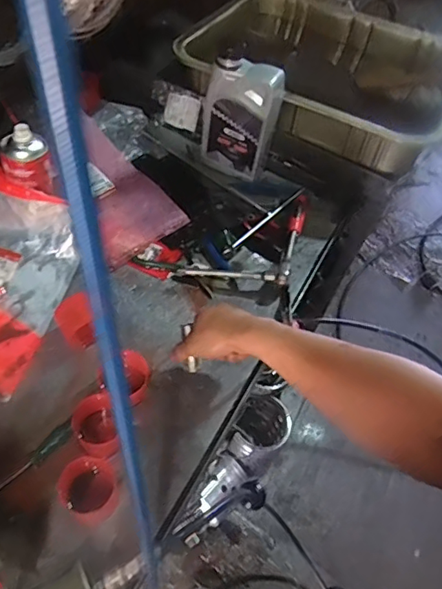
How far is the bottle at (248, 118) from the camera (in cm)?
88.3
